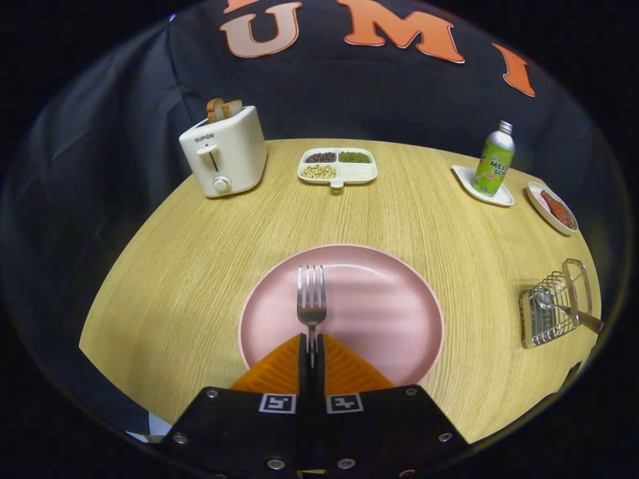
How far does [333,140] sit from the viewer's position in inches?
22.80

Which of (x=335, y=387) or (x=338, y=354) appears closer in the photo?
(x=335, y=387)

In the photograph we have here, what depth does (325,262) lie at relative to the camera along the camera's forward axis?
0.25 m

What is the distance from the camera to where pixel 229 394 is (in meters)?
0.06

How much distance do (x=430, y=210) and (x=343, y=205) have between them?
0.490 feet

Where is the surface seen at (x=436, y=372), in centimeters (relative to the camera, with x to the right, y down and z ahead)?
(12.0, 15.0, 15.5)

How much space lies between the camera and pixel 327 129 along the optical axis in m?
0.64

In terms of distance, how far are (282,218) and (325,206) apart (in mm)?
73

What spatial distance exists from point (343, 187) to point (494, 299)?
32.4cm

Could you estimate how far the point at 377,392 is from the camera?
0.06 meters

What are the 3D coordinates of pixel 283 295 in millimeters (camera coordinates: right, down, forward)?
(-39, 70, 227)

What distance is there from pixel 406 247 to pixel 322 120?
0.57 meters

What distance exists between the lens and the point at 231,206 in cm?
36.8

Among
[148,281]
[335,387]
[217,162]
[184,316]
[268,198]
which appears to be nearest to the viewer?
[335,387]

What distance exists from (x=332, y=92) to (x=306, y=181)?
1.344 feet

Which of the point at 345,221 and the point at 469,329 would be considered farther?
the point at 345,221

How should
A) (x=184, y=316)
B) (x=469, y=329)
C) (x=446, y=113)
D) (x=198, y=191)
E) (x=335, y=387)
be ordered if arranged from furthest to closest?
(x=446, y=113)
(x=198, y=191)
(x=184, y=316)
(x=469, y=329)
(x=335, y=387)

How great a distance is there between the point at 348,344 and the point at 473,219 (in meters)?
0.31

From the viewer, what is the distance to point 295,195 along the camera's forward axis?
14.94 inches

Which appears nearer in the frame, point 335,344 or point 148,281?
point 335,344

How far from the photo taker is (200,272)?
26.2cm

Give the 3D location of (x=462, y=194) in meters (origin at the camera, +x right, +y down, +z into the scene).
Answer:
(0.288, -0.107, 0.364)

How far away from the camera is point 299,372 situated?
0.295ft
